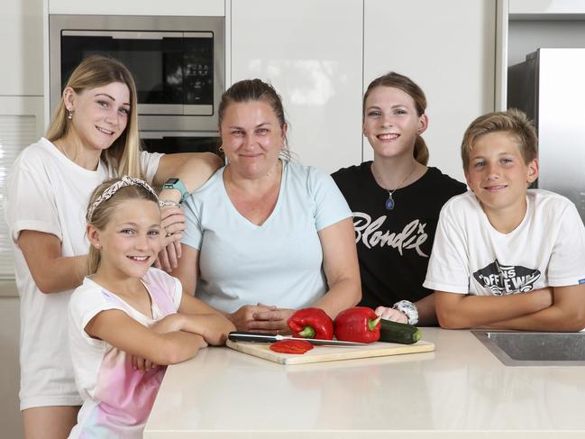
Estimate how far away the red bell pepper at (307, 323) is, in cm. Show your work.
Edge pixels: (287, 322), (333, 325)
Physical size across the line of sight ≈ 9.5 cm
Size in pixels = √((333 − 287)² + (325 − 322)²) = 46 px
Focal length ≈ 780 px
Distance from the camera = focal length × physical size / size in pixels = 780 × 9.5 / 46 = 161.1 cm
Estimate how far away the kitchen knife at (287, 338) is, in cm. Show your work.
Edge pixels: (227, 337), (364, 343)
Physical size across the line of sight ≈ 27.2 cm
Size in pixels = √((364 − 227)² + (343 − 337)²) = 137 px
Distance from the camera = focal length × physical size / size in pixels = 780 × 27.2 / 137 = 154.9 cm
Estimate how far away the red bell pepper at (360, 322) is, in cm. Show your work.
Edge pixels: (333, 324), (381, 325)
Physical size across the line of sight ≈ 9.6 cm
Size in pixels = √((381 − 333)² + (325 − 324)²) = 48 px
Distance from the camera = focal length × physical size / size in pixels = 780 × 9.6 / 48 = 156.0 cm
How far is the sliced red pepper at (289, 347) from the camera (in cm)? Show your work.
Edge pixels: (269, 346), (312, 348)
Physical size across the line of sight ≈ 8.1 cm
Size in pixels = √((312 − 269)² + (348 − 346)²) = 43 px
Distance from the camera = focal length × physical size / size in pixels = 780 × 8.1 / 43 = 146.9 cm
